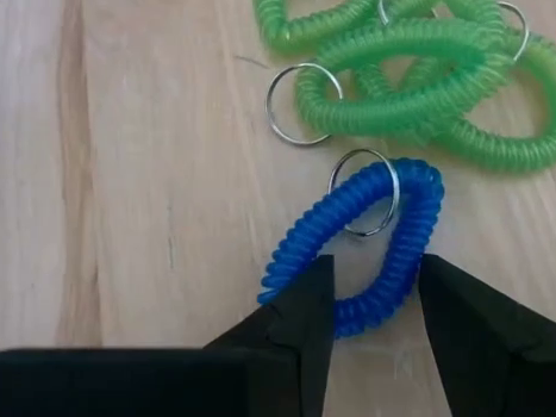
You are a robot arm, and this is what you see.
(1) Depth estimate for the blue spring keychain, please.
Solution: 4 in
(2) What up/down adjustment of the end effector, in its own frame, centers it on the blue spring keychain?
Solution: 1 in up
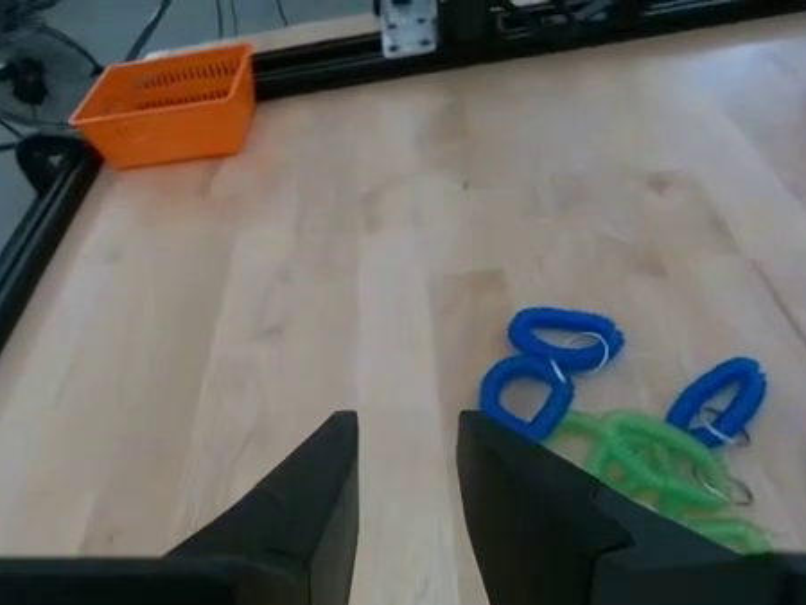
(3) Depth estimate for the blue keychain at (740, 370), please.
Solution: 11 in
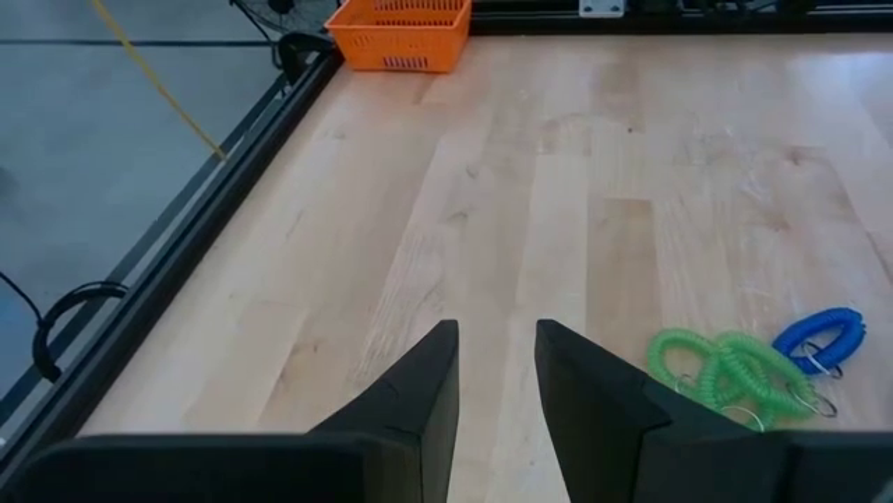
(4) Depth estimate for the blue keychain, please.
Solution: 10 in
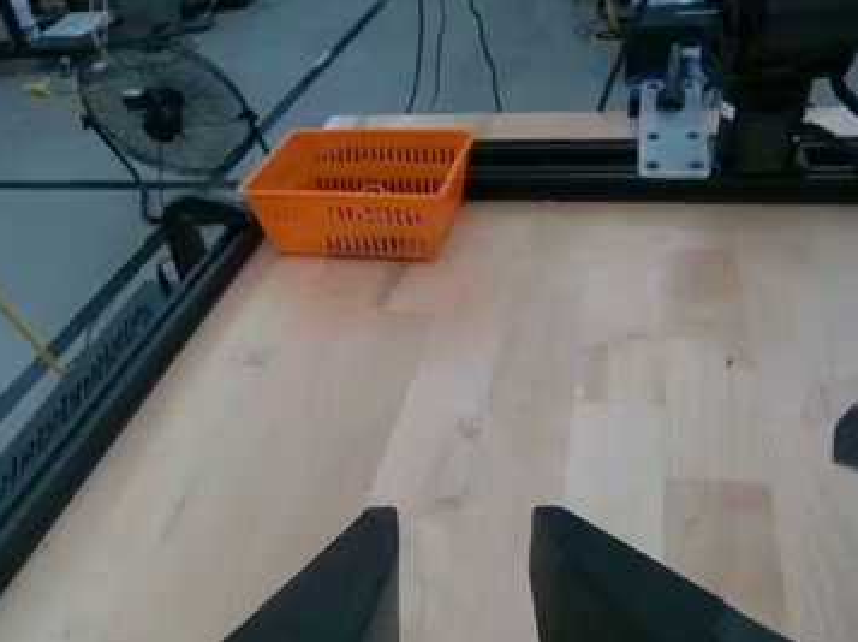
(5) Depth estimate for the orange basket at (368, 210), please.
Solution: 21 in
